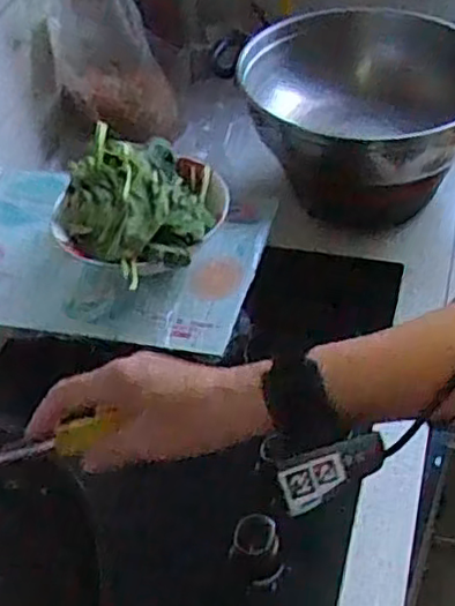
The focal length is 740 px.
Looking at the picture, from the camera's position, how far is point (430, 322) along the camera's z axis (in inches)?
17.15

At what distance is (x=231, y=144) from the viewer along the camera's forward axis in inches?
43.33

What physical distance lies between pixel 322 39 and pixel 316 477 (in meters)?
0.755

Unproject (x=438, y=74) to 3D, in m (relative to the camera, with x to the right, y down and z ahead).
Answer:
(0.295, -0.314, 1.027)

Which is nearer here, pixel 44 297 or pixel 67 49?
pixel 44 297

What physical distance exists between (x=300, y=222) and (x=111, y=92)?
328 mm

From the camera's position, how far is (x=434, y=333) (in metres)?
0.434

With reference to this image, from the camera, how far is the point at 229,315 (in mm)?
764

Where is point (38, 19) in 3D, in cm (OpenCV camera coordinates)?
(-22.4, -34.5, 100.5)

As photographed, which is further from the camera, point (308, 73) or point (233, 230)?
point (308, 73)

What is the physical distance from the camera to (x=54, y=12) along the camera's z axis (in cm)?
101.0

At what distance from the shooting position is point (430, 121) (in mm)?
1038

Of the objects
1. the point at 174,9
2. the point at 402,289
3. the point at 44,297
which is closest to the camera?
the point at 44,297

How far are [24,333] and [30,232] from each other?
0.501 ft

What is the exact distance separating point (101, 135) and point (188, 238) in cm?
19.0

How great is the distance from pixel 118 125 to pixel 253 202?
0.286 meters

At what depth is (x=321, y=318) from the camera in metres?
0.955

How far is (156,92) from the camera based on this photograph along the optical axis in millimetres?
1092

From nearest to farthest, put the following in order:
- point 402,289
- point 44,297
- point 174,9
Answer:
point 44,297, point 402,289, point 174,9

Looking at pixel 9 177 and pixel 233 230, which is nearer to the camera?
pixel 233 230

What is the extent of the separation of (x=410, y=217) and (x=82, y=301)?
43.5 cm

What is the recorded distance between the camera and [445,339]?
1.414 feet

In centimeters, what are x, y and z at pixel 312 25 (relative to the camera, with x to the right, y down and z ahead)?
(11.9, -36.4, 102.1)
